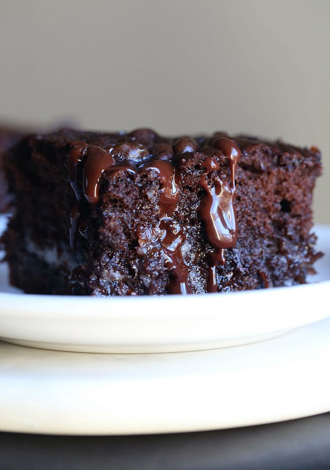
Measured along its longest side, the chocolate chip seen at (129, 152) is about 0.01m.
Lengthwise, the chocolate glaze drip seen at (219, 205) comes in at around 0.04m.
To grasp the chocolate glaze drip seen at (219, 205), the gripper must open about 0.01m.
